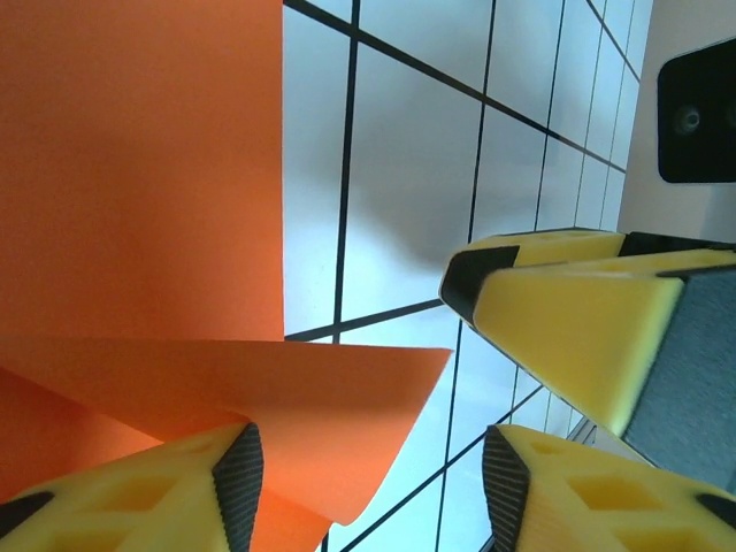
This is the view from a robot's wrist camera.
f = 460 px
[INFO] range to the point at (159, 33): 101 millimeters
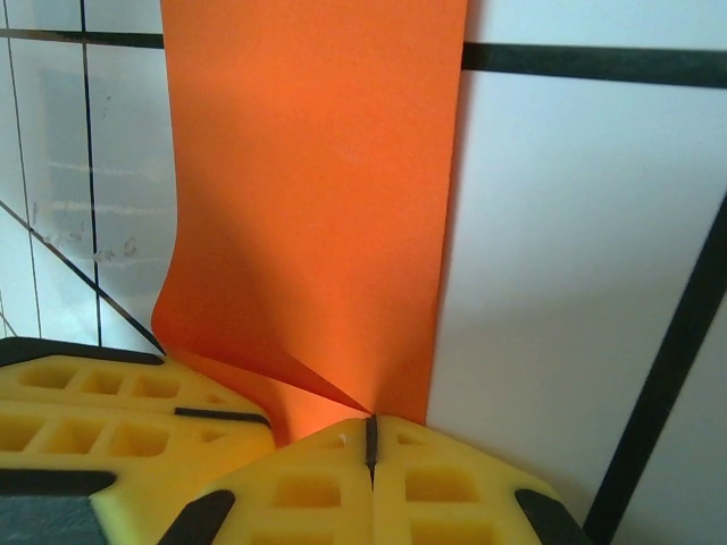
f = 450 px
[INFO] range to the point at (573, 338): 66 millimeters
